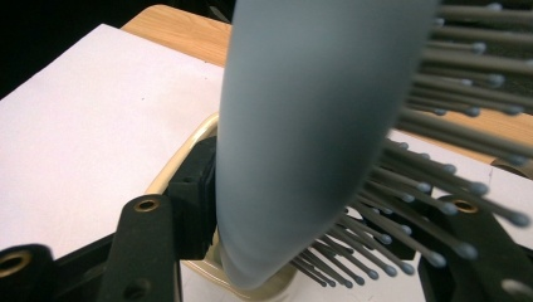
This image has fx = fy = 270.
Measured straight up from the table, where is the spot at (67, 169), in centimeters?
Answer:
Relative to the table, the height of the spot at (67, 169) is 0.0 centimeters.
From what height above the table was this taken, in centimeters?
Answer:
The lens's height over the table is 22.5 centimeters.
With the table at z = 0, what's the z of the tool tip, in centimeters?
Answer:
The fingertips are 12.6 centimeters off the table.
